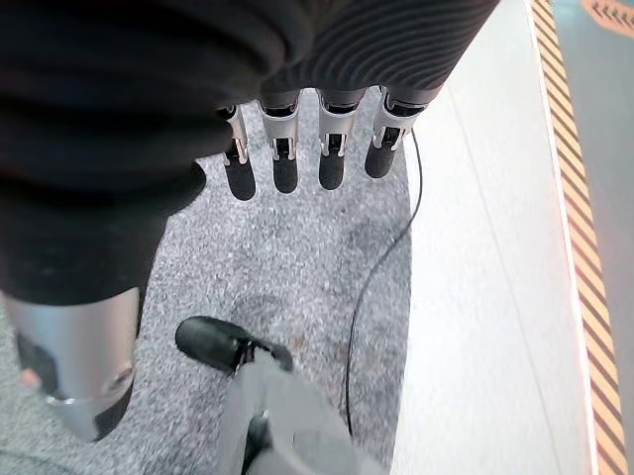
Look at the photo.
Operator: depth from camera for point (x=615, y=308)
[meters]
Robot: 0.740 meters
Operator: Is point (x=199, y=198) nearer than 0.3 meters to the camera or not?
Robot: no
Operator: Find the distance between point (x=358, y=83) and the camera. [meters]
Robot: 0.104 meters
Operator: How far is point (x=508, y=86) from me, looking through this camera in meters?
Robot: 0.895 meters
